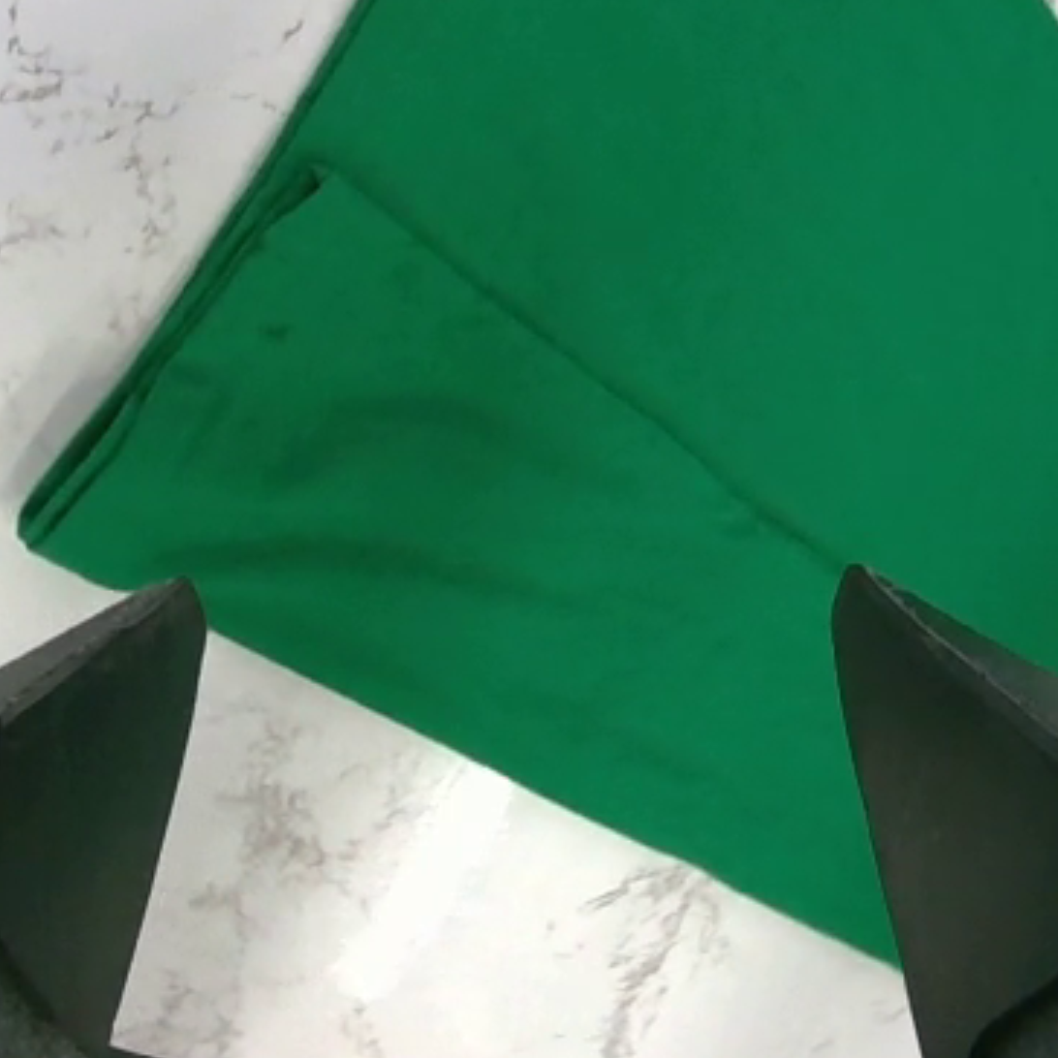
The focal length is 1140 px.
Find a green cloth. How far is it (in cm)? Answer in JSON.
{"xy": [699, 248], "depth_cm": 34.9}
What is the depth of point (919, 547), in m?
0.420
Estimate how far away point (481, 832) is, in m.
0.363
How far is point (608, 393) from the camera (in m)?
0.344
